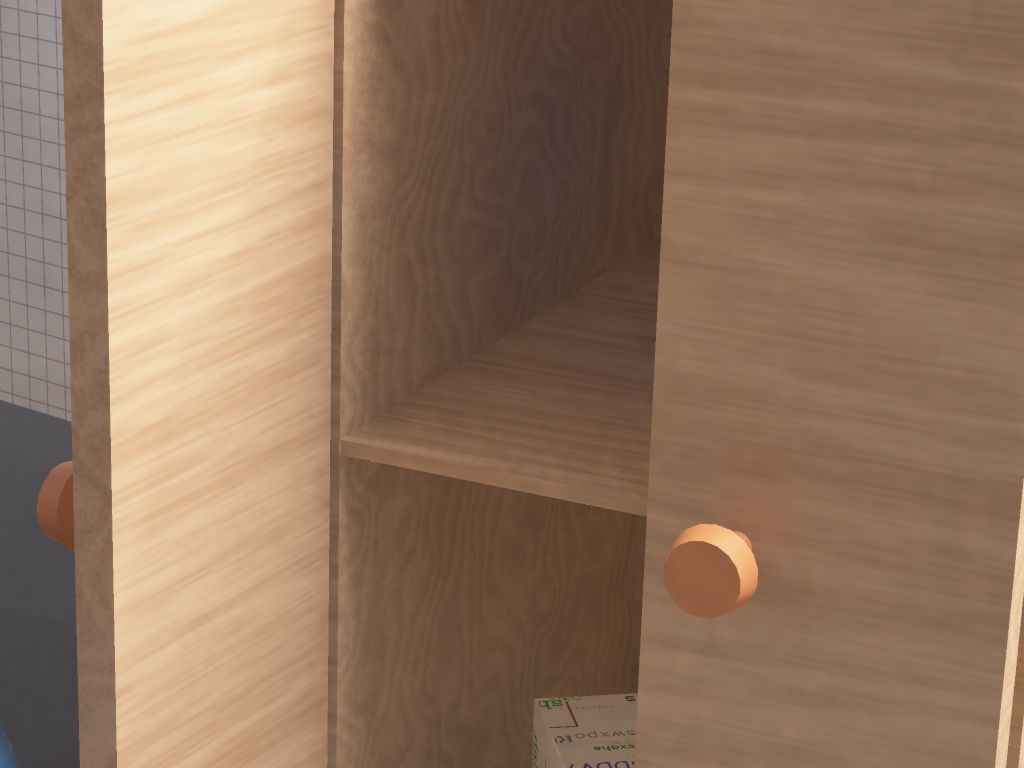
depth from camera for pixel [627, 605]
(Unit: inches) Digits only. 45.0
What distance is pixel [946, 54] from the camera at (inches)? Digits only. 28.9
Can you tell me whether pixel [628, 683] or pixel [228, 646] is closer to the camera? pixel [228, 646]
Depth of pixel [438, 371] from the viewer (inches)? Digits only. 36.7
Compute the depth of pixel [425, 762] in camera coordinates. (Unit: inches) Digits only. 38.5
